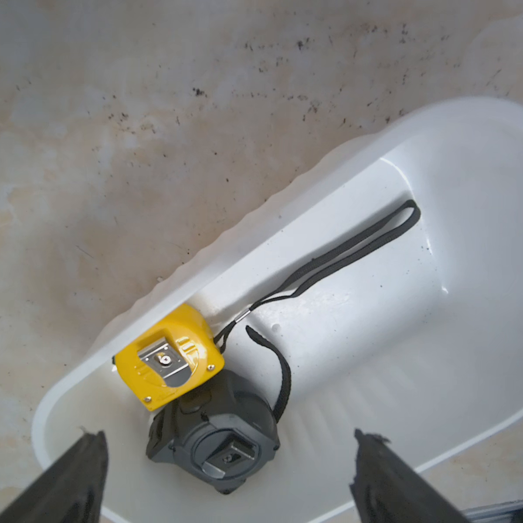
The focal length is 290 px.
### Relative to where the hand is now, is the strap at (399,229) left or right? Tell me briefly.
Right, I think.

### The gripper must shift which way to line up with the white storage box at (432,340), left or right? Tell me briefly.
Right, judging by the image.

